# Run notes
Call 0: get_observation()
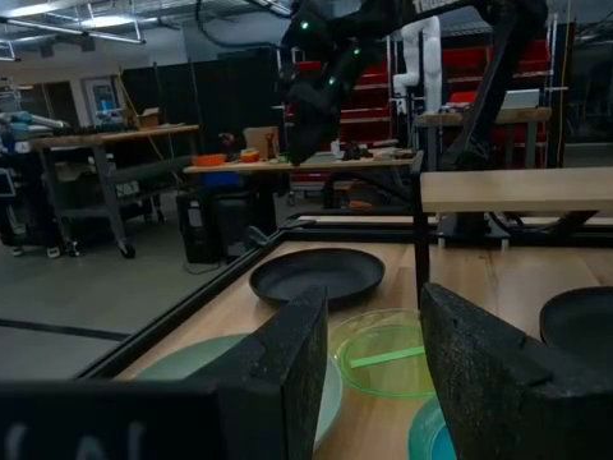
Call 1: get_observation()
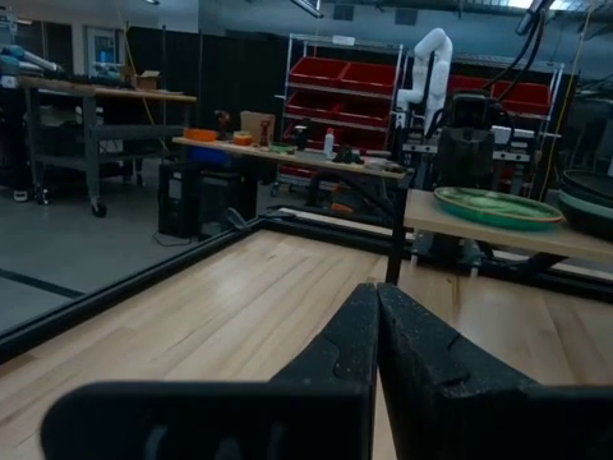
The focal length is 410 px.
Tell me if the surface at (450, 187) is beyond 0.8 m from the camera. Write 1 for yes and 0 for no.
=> 0
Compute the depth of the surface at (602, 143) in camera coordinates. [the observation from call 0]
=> 4.04 m or so.
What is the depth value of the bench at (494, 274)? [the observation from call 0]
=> I'd say 0.60 m.
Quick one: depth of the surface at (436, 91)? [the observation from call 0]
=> The camera is 2.69 m from the surface at (436, 91).
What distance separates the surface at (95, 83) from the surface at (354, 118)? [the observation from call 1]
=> ~2.19 m
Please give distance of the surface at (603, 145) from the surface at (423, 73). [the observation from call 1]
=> They're about 2.72 m apart.
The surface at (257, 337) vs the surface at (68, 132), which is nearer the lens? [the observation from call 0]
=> The surface at (257, 337) is closest.
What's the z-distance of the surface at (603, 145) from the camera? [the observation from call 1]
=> Depth: 4.07 m.
